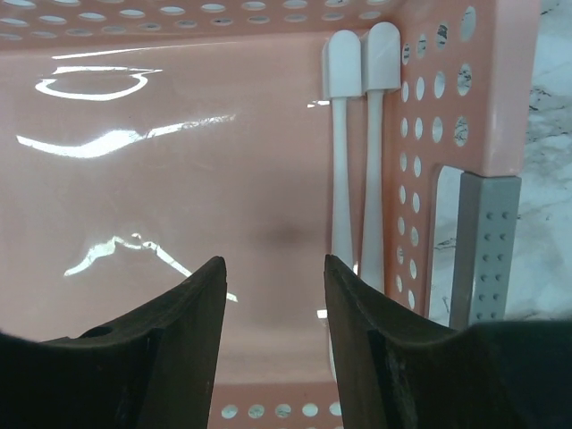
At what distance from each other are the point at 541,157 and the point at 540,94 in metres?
0.031

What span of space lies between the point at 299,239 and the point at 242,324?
0.201 feet

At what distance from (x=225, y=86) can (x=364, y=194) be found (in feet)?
0.281

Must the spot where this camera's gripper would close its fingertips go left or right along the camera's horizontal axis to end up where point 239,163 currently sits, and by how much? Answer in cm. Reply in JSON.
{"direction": "left", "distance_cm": 1.9}

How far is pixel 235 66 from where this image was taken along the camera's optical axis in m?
0.163

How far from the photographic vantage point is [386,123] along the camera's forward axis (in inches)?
6.46

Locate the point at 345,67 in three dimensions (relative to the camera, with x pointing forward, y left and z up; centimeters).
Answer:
(14.4, -2.3, 6.2)

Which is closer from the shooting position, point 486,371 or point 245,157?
point 486,371

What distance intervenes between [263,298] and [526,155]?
0.156 metres

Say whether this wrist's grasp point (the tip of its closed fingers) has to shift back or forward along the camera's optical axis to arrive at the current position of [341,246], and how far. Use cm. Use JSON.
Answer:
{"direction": "forward", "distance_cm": 3.5}

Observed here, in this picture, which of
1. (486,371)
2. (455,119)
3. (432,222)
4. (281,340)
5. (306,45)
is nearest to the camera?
(486,371)

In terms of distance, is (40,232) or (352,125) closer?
(352,125)

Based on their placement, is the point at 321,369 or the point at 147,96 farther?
the point at 321,369

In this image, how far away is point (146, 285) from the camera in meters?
0.196

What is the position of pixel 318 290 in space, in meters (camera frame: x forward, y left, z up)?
(0.194, -0.017, -0.040)

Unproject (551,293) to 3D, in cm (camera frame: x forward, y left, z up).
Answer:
(19.5, -14.8, -4.3)

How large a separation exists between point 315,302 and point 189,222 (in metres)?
0.081

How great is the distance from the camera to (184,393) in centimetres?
8.9

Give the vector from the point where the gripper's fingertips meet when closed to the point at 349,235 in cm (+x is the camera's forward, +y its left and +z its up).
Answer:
(3.4, -3.8, 1.0)

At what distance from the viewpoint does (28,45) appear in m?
0.153

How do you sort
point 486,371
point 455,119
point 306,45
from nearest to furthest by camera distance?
point 486,371, point 455,119, point 306,45

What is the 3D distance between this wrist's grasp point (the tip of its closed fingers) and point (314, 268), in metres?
0.047

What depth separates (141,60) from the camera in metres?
0.163

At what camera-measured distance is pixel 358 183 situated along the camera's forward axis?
0.176 meters

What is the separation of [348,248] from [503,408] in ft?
0.508

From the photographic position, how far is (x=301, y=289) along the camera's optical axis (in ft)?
0.637

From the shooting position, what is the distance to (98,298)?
0.652 ft
